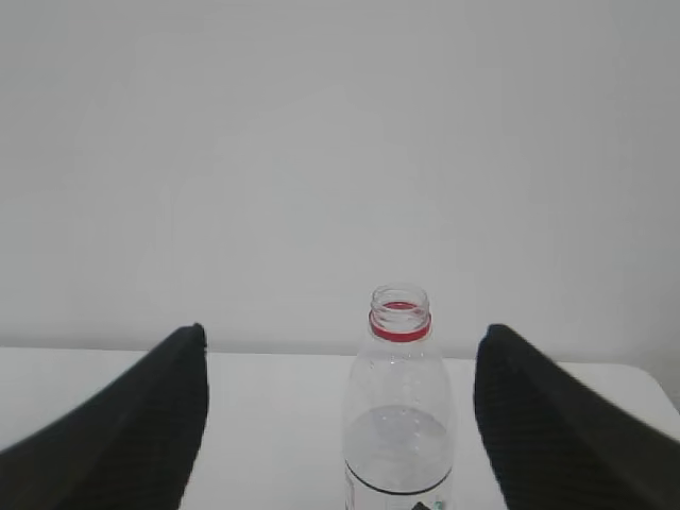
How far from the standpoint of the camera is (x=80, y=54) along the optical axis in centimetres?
46.8

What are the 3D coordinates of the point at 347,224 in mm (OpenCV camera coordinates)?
(6, -11, 522)

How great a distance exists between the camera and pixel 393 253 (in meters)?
0.532

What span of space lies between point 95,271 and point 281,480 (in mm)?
306

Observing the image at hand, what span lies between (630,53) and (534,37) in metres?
0.079

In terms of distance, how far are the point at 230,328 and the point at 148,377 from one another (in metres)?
0.514

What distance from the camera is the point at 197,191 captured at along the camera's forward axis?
51.9cm

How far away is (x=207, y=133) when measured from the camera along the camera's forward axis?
1.613 ft

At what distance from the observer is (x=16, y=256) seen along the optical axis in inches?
22.30

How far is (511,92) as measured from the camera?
0.456 meters

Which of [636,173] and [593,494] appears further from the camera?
[636,173]

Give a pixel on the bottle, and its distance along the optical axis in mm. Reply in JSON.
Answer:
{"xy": [398, 425], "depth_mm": 266}

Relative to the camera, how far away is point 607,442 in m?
0.072

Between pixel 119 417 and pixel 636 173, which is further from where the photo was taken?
pixel 636 173

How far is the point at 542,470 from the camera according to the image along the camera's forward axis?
8.5 cm

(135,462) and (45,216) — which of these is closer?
(135,462)

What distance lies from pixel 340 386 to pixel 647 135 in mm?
368

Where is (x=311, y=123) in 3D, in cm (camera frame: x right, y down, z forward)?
(-2.8, -10.4, 48.0)
